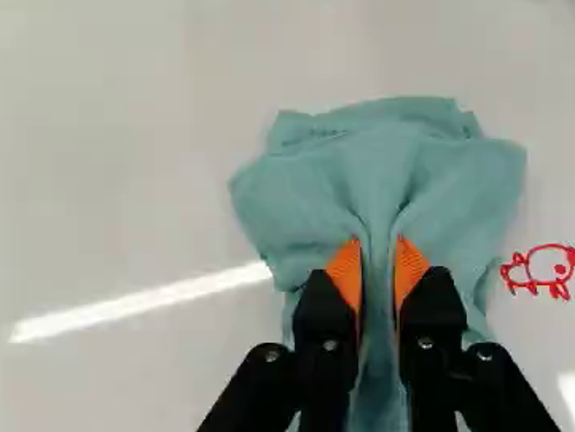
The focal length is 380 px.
Measured from the camera, the farther of the red marker drawing at (545,270) and point (187,238) is point (187,238).
A straight line from the red marker drawing at (545,270) to the towel at (391,169) would be 12.3 cm long.
The camera sees the towel at (391,169) at a depth of 19.3 cm.
The depth of point (547,231) is 21.9 cm.
